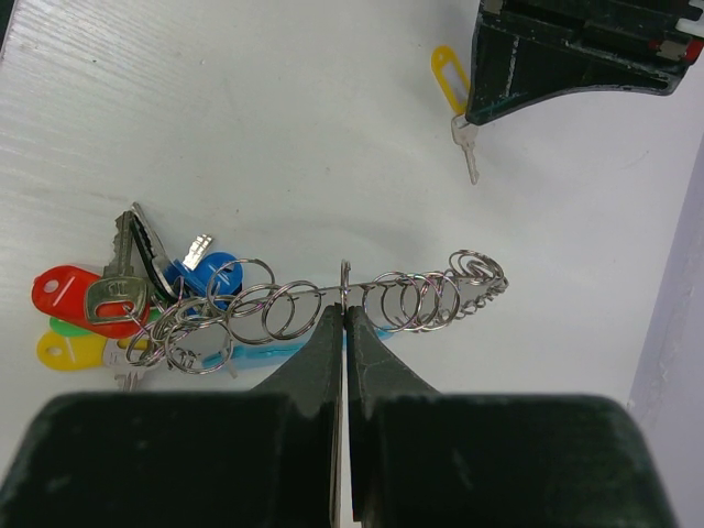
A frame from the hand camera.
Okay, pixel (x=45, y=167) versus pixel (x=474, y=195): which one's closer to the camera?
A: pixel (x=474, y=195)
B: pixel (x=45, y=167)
B
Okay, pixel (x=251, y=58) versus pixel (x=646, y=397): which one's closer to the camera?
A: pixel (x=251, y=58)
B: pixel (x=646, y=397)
A
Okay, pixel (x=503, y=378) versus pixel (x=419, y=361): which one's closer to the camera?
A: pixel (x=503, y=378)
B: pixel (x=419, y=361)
B
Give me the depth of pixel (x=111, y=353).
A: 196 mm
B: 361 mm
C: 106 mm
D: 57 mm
A
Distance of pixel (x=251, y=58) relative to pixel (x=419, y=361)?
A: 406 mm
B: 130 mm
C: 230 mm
C
